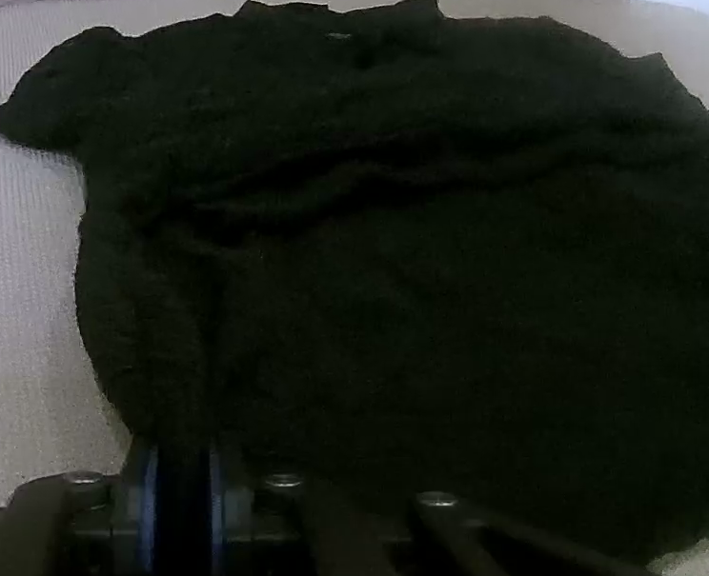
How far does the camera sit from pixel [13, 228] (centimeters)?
30.2 cm.
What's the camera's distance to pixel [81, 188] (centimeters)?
33.4 cm.
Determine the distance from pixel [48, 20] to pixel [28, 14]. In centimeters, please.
3.0 cm.
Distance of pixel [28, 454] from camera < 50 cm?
Yes.
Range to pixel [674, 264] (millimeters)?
310 mm.
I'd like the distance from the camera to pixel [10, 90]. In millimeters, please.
417 mm.
